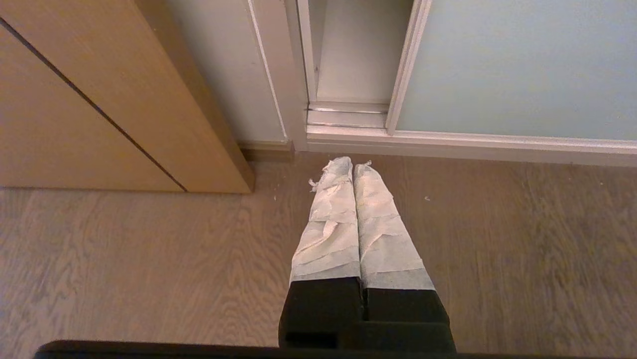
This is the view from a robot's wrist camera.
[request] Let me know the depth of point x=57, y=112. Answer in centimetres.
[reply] 48.0 cm
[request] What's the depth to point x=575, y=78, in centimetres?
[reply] 56.2 cm
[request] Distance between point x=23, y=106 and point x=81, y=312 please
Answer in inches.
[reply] 18.1 in
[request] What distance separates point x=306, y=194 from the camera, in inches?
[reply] 30.8 in
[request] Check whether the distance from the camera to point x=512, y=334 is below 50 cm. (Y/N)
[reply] N
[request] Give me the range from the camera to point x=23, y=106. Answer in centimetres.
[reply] 47.0 cm
